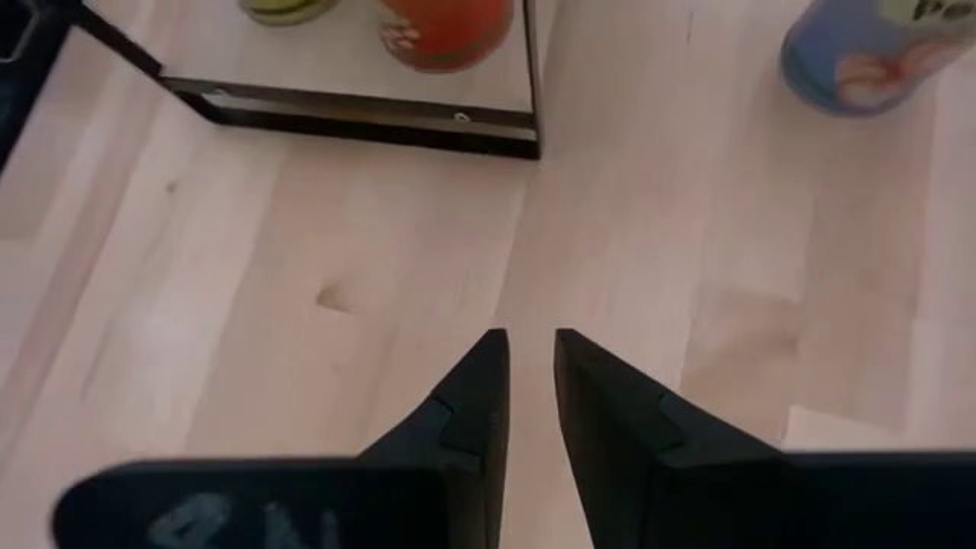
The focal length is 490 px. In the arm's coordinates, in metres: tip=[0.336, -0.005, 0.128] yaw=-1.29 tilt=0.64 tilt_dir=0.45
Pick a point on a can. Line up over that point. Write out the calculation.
Can: pixel (443, 35)
Going straight down, the gripper lands at: (546, 386)
Gap right in the picture ≈ -0.038 m
Gap up in the picture ≈ 0.142 m
Picture right, in the arm's axes = (cos(yaw), sin(yaw)) = (cos(-1.29), sin(-1.29)) = (0.277, -0.961)
Picture up, in the arm's axes = (-sin(yaw), cos(yaw)) = (0.961, 0.277)
Move = gap right × picture right + gap up × picture up = -0.038 × (0.277, -0.961) + 0.142 × (0.961, 0.277) = (0.126, 0.076) m
Goal = tip + move = (0.336, -0.005) + (0.126, 0.076) = (0.462, 0.071) m
Distance to move = √(0.126² + 0.076²) = 0.147 m
Already lined up (within 0.02 m)? 0.147 ≥ 0.02, so no
